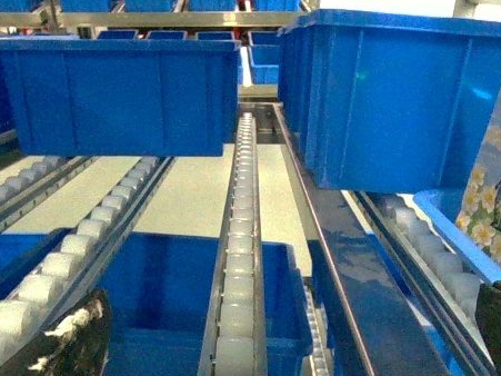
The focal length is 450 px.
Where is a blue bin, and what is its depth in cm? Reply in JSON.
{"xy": [140, 97], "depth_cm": 65.2}
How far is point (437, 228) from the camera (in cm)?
36.4
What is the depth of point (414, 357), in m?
0.231
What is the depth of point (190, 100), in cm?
66.0
